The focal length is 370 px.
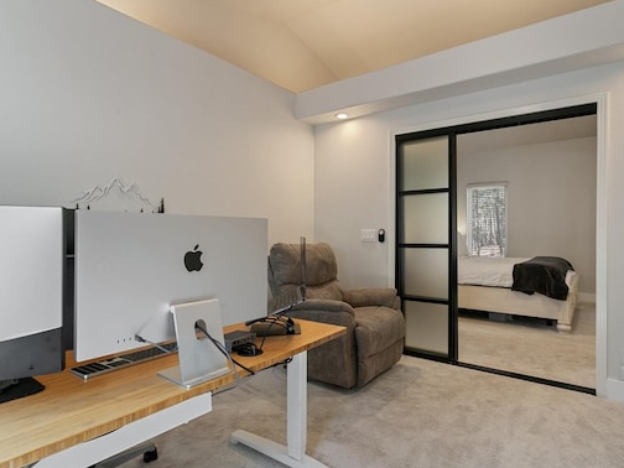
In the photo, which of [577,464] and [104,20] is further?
[104,20]

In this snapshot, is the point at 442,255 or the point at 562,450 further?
the point at 442,255

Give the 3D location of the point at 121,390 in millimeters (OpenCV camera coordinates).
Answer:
(-538, 446, 1064)

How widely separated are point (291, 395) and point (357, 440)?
0.58 metres

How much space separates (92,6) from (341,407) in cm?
296

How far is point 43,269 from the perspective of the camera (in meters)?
0.91

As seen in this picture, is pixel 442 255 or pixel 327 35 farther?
pixel 327 35

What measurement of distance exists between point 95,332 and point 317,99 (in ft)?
10.6

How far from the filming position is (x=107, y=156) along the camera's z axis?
2.44m

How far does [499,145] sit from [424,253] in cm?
390

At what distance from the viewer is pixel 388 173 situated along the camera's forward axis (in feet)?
11.8

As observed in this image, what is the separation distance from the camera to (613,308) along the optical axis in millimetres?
2462

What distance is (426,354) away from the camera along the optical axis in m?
3.36

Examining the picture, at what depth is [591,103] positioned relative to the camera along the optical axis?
8.48ft

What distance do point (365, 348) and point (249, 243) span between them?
163cm

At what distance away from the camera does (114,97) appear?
2.46m

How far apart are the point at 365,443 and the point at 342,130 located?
295 centimetres

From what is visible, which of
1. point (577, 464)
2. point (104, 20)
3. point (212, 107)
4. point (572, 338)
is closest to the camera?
point (577, 464)

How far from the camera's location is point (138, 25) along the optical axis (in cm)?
259

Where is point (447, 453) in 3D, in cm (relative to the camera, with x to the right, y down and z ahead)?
(71, 114, 185)

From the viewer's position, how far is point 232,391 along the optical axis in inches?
106

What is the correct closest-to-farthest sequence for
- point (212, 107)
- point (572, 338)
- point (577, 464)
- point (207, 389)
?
point (207, 389) < point (577, 464) < point (212, 107) < point (572, 338)

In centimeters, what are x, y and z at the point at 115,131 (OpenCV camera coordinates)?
(-127, -66, 247)
